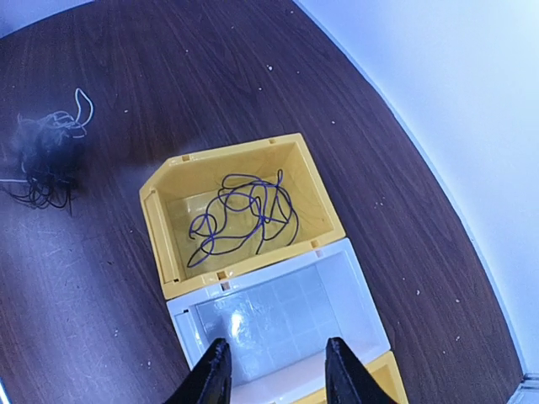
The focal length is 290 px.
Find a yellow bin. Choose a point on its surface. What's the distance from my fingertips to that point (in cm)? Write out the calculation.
Where the fingertips would meet: pixel (278, 353), depth: about 9.2 cm
Yellow bin: pixel (177, 194), depth: about 29.9 cm
Forward = object depth - fingertip depth = 29.9 - 9.2 = 20.7 cm
Right of the fingertips: about -10.6 cm
Down from the fingertips: about -6.1 cm
Total distance = sqrt(forward^2 + right^2 + down^2) = sqrt(20.7^2 + (-10.6)^2 + (-6.1)^2) = 24.0 cm
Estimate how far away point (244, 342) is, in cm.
27.7
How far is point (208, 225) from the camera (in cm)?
31.6
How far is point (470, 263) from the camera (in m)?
0.39
